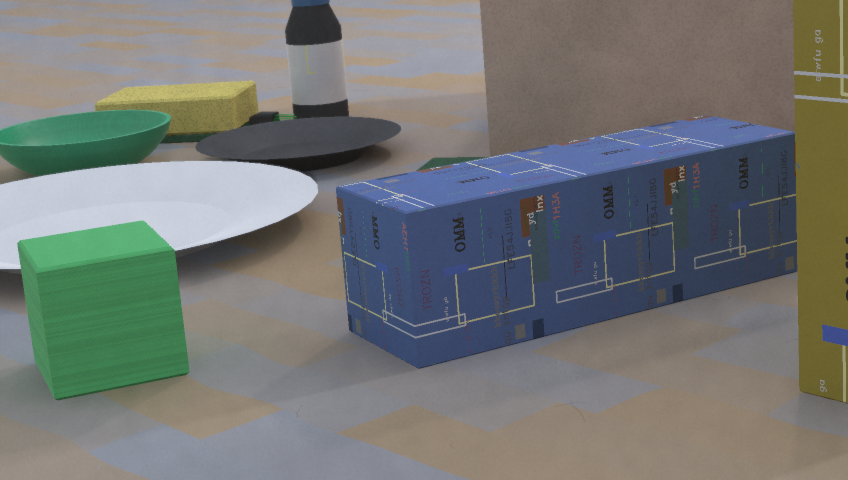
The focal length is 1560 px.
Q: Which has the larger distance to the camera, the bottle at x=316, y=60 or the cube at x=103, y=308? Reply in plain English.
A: The bottle is farther.
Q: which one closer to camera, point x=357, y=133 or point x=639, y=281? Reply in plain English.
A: Point x=639, y=281 is nearer.
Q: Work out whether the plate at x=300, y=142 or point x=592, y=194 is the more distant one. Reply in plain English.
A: The plate at x=300, y=142 is further.
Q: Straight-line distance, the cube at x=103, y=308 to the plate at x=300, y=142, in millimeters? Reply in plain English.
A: Close to 495 millimetres.
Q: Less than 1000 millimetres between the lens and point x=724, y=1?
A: yes
